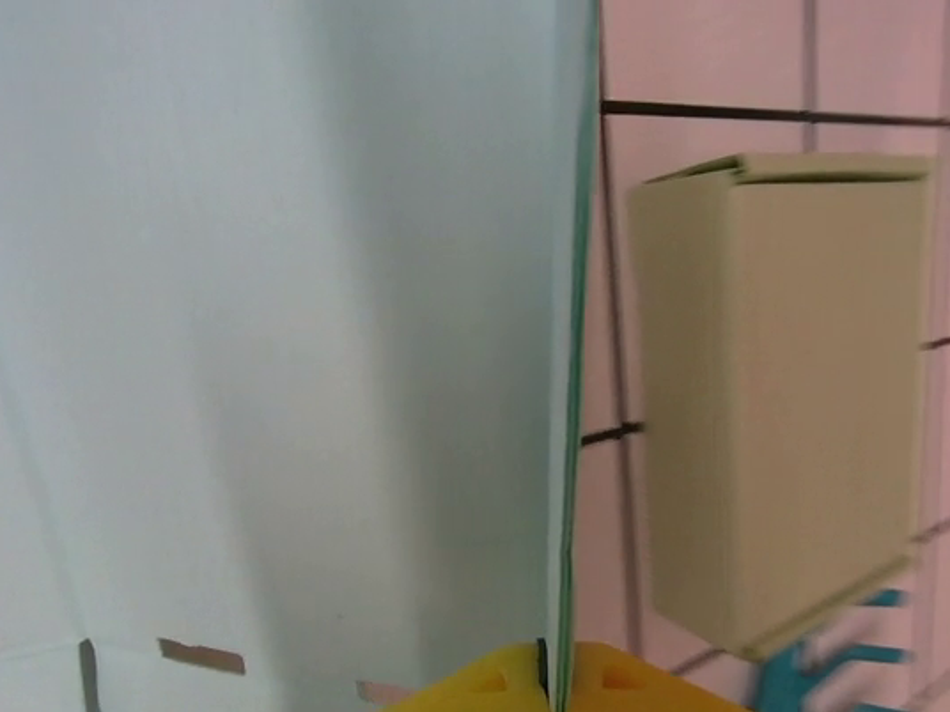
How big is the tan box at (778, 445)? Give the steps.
Physical size ≈ 15.3 cm
Edge pixels: (778, 156), (778, 649)
Size in pixels = 649 − 156 = 493 px
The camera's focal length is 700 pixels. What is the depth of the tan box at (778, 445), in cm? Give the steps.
Distance = focal length × physical size / size in pixels = 700 × 15.3 / 493 = 21.7 cm
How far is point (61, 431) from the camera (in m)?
0.149
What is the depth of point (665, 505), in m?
0.234
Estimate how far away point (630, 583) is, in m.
0.244
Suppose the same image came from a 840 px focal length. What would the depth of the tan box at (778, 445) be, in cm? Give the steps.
Distance = focal length × physical size / size in pixels = 840 × 15.3 / 493 = 26.1 cm
